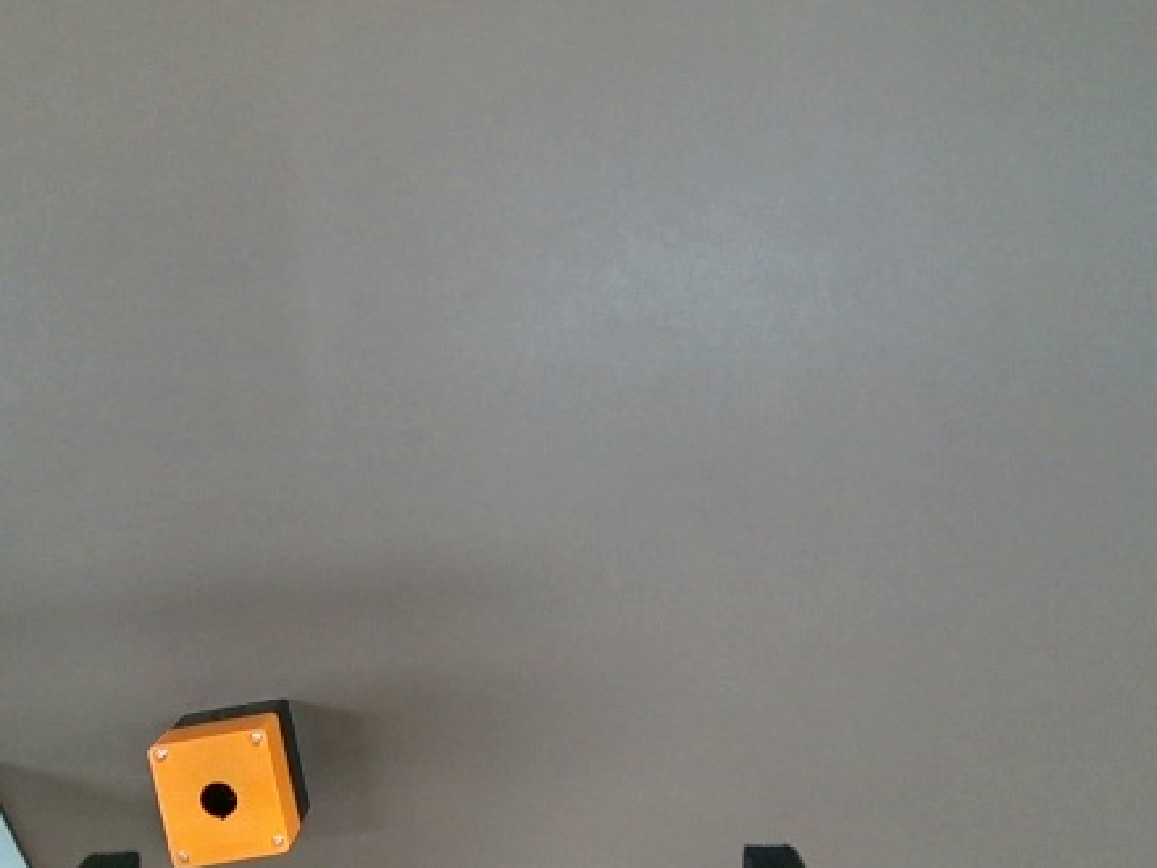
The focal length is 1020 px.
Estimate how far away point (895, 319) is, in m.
0.63
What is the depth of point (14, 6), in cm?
61.8
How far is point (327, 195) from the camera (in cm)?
62.6
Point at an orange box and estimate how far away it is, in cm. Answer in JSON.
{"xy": [227, 766], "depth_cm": 59.7}
